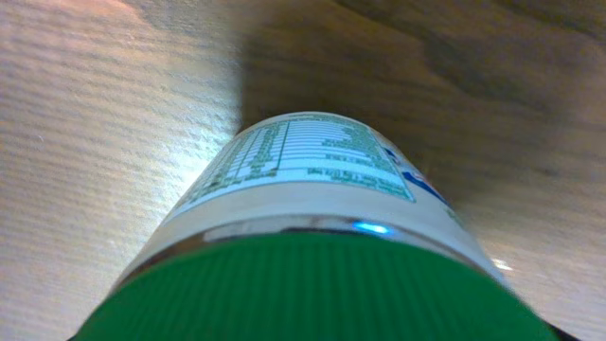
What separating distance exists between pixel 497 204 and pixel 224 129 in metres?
0.091

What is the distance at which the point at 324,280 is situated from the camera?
0.133ft

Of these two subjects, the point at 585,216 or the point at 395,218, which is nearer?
the point at 395,218

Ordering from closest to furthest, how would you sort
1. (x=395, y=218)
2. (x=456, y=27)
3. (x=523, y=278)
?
(x=395, y=218)
(x=456, y=27)
(x=523, y=278)

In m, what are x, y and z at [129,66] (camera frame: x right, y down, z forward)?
(-0.052, -0.031, 0.093)

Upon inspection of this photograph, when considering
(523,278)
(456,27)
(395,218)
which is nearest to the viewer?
(395,218)

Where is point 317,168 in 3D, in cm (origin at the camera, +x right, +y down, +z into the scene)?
(0.3, 0.0, 6.1)

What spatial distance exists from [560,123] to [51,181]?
16.9cm

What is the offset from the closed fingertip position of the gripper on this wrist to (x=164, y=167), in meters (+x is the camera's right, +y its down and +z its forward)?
(-0.047, -0.036, 0.011)

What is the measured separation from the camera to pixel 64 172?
0.111 m

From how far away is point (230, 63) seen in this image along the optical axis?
3.53 inches

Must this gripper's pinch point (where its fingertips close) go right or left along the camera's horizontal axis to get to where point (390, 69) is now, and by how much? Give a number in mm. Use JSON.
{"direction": "right", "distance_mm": 25}

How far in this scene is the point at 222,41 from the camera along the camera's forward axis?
0.287 feet

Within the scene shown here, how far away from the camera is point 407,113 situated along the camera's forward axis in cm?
9.0

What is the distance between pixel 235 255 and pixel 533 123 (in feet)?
0.300

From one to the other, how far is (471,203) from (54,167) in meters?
0.146

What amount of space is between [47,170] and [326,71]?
107 mm

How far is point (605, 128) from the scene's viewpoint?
0.281ft

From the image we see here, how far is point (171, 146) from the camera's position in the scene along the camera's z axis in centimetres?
10.3

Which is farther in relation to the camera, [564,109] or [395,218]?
[564,109]

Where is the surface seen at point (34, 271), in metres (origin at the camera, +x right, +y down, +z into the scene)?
(-0.116, 0.045, 0.133)

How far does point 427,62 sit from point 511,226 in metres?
0.062

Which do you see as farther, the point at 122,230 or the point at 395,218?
the point at 122,230

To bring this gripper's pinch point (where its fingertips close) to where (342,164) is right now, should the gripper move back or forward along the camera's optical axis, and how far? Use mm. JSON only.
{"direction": "back", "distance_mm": 32}

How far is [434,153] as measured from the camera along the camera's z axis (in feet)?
0.309

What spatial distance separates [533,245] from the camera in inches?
4.05

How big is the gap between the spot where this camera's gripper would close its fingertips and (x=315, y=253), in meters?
0.056
